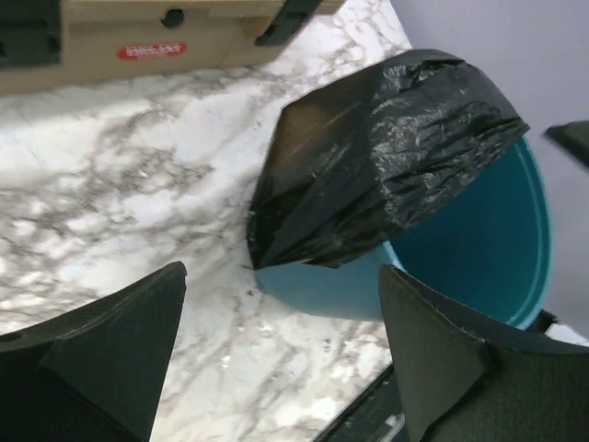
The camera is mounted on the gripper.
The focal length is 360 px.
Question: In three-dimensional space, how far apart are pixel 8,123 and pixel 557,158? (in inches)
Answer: 34.5 inches.

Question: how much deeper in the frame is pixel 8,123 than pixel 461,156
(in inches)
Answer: 3.4 inches.

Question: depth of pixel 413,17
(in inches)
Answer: 31.3 inches.

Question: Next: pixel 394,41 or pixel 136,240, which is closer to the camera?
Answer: Pixel 136,240.

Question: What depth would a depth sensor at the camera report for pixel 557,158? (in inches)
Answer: 27.6 inches.

